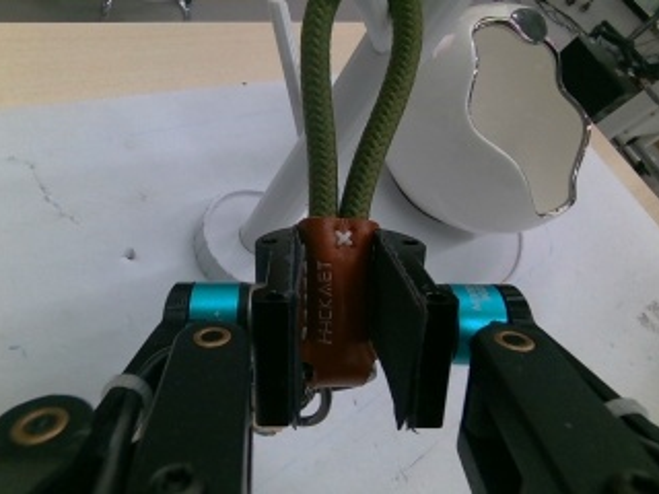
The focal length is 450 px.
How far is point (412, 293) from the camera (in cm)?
7.6
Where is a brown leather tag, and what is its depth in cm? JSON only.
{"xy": [336, 237], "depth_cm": 8.9}
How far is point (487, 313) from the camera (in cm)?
7.9
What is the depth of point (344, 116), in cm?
11.3
